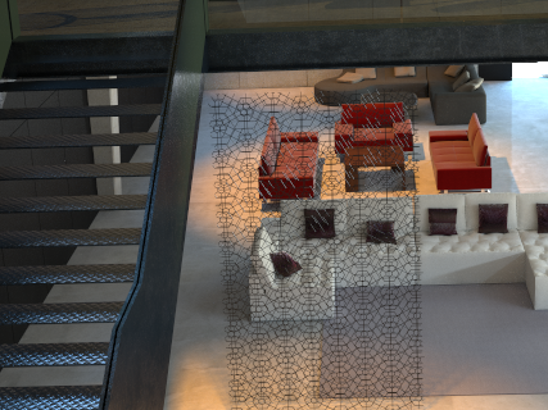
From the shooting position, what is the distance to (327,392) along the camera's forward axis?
11.1 metres

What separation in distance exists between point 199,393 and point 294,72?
12281 mm

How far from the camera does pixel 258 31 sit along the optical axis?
32.6ft

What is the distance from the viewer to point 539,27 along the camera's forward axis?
9.77 metres

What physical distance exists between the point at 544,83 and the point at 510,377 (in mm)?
11961

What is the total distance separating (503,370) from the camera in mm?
11754

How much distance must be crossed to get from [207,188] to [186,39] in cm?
879

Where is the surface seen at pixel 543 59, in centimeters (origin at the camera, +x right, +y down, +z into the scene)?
(239, -129, 980)

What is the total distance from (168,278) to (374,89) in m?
14.4

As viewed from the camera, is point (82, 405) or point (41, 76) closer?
point (82, 405)

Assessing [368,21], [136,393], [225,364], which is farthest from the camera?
[368,21]

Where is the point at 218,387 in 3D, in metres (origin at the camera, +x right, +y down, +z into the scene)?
(-0.56, 1.87, 11.83)

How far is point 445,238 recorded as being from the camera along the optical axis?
1404 cm

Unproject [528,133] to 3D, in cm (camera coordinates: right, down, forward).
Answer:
(441, -124, 1934)

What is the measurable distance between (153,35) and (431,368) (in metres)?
4.64

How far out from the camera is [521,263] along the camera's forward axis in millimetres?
13616

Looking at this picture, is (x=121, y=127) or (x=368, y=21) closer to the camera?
(x=368, y=21)

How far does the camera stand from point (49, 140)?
9.34 meters

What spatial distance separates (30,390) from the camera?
25.5 feet

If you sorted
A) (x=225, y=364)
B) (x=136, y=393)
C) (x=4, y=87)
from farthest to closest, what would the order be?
(x=225, y=364)
(x=4, y=87)
(x=136, y=393)

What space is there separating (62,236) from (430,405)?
4.45 meters

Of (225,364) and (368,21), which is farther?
(368,21)

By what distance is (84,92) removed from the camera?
16.1m
